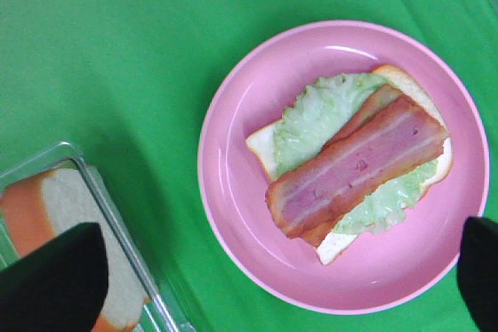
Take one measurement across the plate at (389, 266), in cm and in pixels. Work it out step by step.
Actual size ≈ 20.6 cm
Edge pixels: (273, 294), (410, 38)
Size in pixels = √((410 - 273)² + (294 - 38)²) = 290 px
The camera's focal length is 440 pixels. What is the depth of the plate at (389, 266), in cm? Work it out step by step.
Depth = focal length × actual size / size in pixels = 440 × 20.6 / 290 = 31.3 cm
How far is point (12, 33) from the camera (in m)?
0.34
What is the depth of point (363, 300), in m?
0.32
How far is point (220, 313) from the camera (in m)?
0.34
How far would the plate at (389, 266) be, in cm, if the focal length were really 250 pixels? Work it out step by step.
Depth = focal length × actual size / size in pixels = 250 × 20.6 / 290 = 17.8 cm
